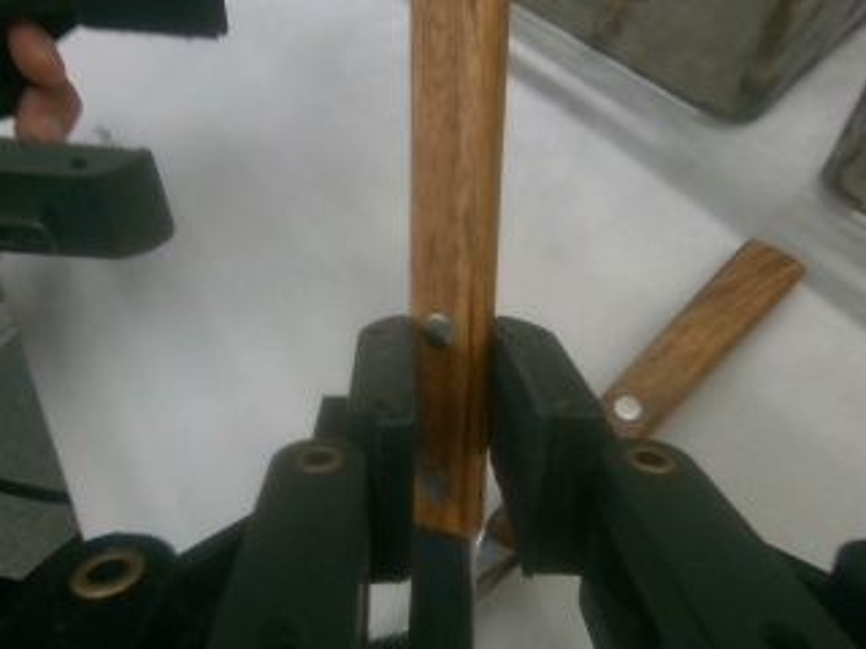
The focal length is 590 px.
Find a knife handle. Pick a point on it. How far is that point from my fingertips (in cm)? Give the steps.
Where the fingertips would meet: pixel (446, 359), depth ≈ 11.2 cm
Knife handle: pixel (761, 274), depth ≈ 14.9 cm
Forward = object depth − fingertip depth = 14.9 − 11.2 = 3.7 cm
Right of the fingertips ≈ 8.3 cm
Down from the fingertips ≈ -1.9 cm
Straight-line distance = √(forward² + right² + down²) = √(3.7² + 8.3² + (-1.9)²) = 9.3 cm
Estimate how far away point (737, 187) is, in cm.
17.2
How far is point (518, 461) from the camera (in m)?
0.08
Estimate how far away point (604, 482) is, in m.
0.07
